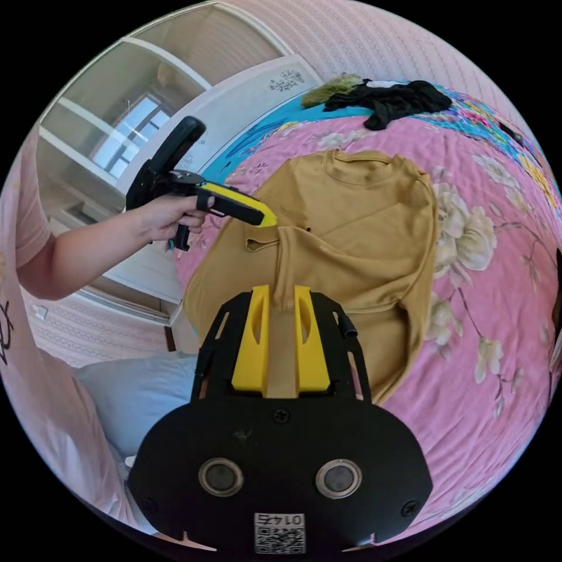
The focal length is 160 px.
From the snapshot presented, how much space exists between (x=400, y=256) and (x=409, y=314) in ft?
0.258

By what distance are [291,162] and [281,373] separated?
460 millimetres

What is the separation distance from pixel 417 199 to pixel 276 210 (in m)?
0.250

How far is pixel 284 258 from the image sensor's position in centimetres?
25.0

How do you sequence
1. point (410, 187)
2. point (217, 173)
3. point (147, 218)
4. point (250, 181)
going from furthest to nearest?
point (217, 173) → point (250, 181) → point (410, 187) → point (147, 218)

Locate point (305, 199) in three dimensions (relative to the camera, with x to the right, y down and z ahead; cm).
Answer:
(4.5, -16.9, 29.0)

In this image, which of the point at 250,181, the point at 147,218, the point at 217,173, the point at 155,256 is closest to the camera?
the point at 147,218

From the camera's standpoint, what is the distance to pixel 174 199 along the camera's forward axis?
15.1 centimetres

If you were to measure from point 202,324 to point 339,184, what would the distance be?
1.318 feet

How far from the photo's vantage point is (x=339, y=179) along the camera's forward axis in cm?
26.7

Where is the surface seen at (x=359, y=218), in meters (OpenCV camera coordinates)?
(0.119, -0.105, 0.225)

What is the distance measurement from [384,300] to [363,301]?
0.92 inches

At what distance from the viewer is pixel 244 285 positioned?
0.281m

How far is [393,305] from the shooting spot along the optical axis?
0.503 ft

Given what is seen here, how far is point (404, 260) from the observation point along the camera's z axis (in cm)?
16.7

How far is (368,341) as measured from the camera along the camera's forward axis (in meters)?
0.157

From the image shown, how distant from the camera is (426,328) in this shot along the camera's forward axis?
5.08 inches

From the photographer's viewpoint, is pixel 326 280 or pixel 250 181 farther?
pixel 250 181

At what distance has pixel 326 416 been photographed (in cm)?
4.2

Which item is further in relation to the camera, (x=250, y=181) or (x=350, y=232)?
(x=250, y=181)

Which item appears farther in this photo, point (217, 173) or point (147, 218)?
point (217, 173)

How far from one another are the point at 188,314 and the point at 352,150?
56.6cm

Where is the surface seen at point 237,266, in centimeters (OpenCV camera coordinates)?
(-8.7, -3.9, 30.8)
